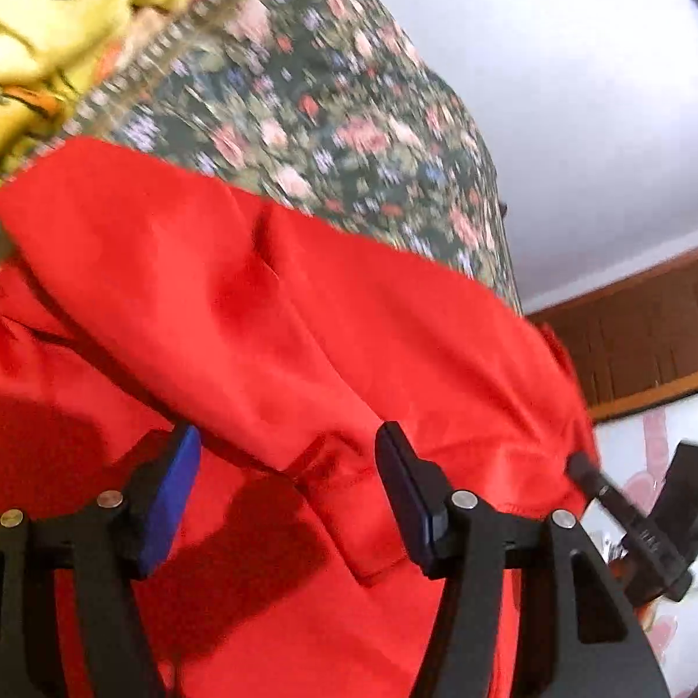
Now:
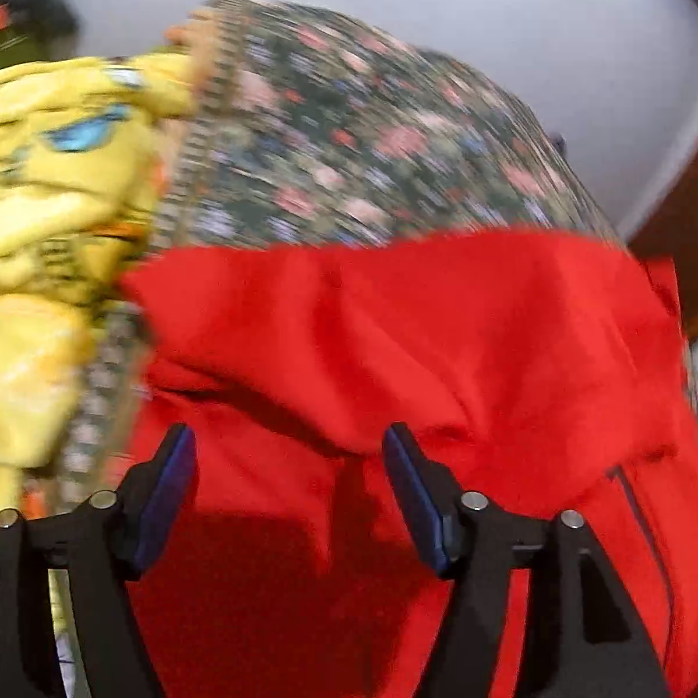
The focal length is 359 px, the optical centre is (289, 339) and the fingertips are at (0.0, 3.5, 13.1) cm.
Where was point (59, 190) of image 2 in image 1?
[0, 30]
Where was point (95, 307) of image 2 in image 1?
out of view
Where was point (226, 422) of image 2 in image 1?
[64, 369]
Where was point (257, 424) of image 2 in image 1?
[107, 379]
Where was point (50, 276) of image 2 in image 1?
out of view
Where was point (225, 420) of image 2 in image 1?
[63, 366]
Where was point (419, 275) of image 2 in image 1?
[341, 269]
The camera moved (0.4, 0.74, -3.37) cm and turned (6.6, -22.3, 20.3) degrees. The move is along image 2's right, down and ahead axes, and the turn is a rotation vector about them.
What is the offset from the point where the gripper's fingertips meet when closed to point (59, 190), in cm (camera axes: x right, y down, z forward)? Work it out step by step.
In image 1: (0, 30)
Lens distortion: too large to triangulate
Estimated depth ≈ 19.6 cm
Right of the camera ≈ -16.0 cm
Down from the camera ≈ -10.4 cm
From the fingertips = (right, down, depth) - fingertips = (-16.0, -10.4, 19.6) - (0.0, 3.5, 13.1) = (-16.0, -13.9, 6.5) cm
Between the fingers? no
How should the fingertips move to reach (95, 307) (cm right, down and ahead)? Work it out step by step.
In image 1: out of view, so can't triangulate
Estimated depth ≈ 20.5 cm
Right of the camera ≈ -12.4 cm
Down from the camera ≈ -2.0 cm
From the fingertips = (right, down, depth) - fingertips = (-12.4, -2.0, 20.5) - (0.0, 3.5, 13.1) = (-12.4, -5.5, 7.4) cm
Between the fingers? no
